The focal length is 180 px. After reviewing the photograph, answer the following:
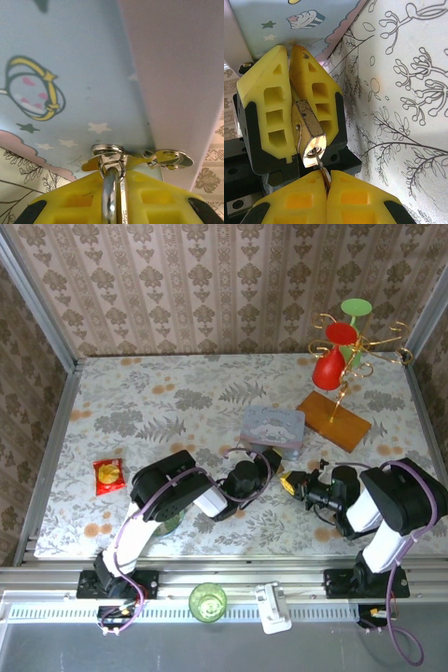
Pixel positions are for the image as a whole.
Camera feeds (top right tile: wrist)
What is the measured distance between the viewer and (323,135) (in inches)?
3.45

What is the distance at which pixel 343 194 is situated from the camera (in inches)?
2.79

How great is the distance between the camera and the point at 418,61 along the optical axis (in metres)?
0.07

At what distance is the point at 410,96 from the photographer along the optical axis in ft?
0.26

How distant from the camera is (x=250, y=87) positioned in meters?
0.09

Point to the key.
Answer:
(323,168)

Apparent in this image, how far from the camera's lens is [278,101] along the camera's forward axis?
98 millimetres

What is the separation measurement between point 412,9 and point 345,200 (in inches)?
2.98

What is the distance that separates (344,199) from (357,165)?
6.5cm

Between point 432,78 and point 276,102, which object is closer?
point 432,78

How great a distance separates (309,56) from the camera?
4.15 inches

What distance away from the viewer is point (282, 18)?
0.08 metres

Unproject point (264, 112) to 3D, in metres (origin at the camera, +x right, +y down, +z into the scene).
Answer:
(-0.038, 0.000, 0.093)

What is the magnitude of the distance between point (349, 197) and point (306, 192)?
1.7cm

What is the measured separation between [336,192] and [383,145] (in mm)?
54

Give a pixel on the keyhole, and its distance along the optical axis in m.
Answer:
(312,152), 0.095 m

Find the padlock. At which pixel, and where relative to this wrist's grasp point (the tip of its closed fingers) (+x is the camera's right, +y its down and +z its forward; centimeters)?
(309,133), offset (-0.8, -2.5, -0.7)

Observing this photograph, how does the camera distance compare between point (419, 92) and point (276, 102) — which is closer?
point (419, 92)

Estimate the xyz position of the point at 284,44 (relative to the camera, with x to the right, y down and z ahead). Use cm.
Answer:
(-3.0, -4.0, 10.6)

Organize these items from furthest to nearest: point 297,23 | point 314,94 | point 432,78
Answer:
point 314,94
point 297,23
point 432,78
